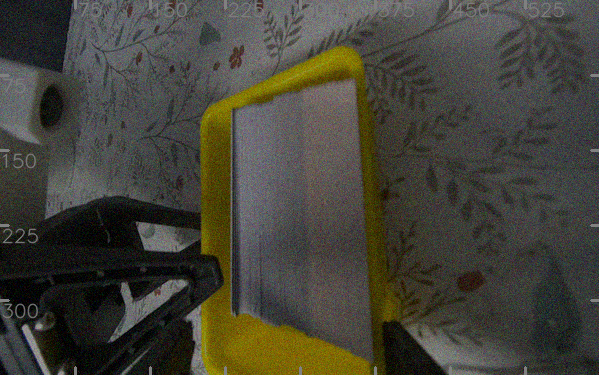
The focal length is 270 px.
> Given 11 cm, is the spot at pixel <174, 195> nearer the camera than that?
nope
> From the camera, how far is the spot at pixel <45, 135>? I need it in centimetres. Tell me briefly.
That's 11.4 cm.
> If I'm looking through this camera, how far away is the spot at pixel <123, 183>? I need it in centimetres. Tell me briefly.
That's 29.6 cm.
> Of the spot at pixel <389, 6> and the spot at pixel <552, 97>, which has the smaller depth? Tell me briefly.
Going with the spot at pixel <552, 97>.
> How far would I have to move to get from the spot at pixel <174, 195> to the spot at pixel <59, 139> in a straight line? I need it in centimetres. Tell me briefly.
About 11.2 cm apart.
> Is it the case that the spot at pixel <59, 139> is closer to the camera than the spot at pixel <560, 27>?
nope
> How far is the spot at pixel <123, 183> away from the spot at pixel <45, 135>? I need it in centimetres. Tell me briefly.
Just about 20.3 cm.
